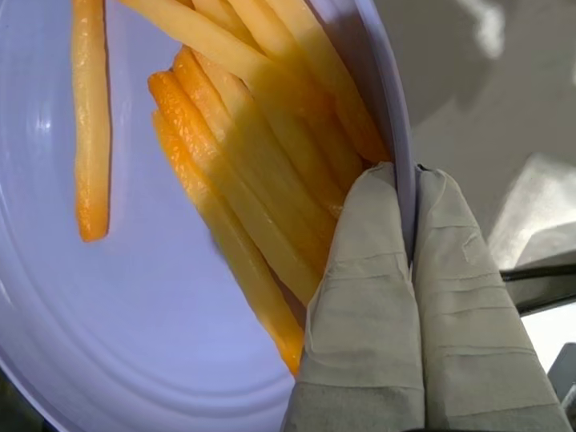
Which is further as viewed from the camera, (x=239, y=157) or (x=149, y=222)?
(x=149, y=222)

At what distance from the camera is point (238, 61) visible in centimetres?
14.7

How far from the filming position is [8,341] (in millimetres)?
222

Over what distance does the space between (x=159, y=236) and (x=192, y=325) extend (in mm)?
36

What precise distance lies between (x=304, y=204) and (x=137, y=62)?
8.7 centimetres

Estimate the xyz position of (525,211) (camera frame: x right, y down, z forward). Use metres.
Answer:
(0.111, -0.002, 0.229)

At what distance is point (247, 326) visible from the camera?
0.188 metres

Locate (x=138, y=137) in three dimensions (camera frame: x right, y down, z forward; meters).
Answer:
(-0.054, -0.029, 0.197)

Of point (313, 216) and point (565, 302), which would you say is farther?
point (565, 302)

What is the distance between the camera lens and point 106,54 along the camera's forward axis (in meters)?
0.193

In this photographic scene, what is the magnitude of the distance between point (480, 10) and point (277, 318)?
0.537 ft

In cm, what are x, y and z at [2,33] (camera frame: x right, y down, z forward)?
(-10.8, -7.0, 21.0)

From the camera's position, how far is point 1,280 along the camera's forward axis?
0.228 meters

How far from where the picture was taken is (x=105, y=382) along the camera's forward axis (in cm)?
21.6

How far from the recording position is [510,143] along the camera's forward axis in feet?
0.738

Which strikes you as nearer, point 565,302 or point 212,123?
point 212,123

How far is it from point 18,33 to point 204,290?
0.122 meters

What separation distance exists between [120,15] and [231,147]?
69mm

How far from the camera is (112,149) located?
0.205 meters

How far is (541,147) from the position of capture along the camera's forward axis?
0.717 feet

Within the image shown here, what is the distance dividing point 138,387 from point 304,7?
15.8cm
